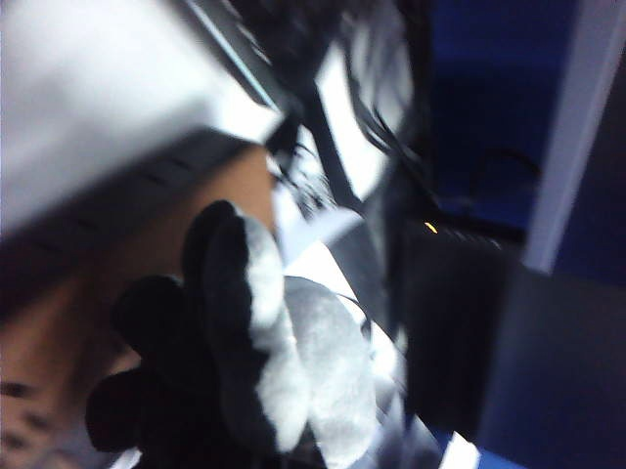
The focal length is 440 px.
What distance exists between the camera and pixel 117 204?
0.491 ft

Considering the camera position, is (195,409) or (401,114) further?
(401,114)

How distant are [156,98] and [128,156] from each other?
0.082 ft

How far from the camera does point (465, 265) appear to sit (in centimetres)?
38.0

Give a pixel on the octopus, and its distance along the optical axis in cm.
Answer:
(294, 362), 9.1 cm

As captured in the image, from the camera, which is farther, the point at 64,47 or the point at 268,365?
the point at 64,47

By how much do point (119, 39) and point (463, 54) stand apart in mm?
322

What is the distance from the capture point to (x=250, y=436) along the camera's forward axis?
0.082 metres

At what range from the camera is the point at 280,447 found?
0.083 m

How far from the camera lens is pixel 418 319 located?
47.0 cm

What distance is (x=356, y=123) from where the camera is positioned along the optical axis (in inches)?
13.07

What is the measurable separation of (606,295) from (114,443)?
32.4cm

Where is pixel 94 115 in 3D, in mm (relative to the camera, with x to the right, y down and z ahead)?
(-75, -39, 150)

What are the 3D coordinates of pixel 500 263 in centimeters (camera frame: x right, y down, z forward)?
(14.5, 2.4, 35.5)

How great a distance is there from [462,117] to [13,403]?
1.387ft

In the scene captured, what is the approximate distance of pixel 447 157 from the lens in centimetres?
47.8

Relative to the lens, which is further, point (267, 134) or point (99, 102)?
point (267, 134)

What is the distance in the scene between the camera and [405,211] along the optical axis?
0.384 metres
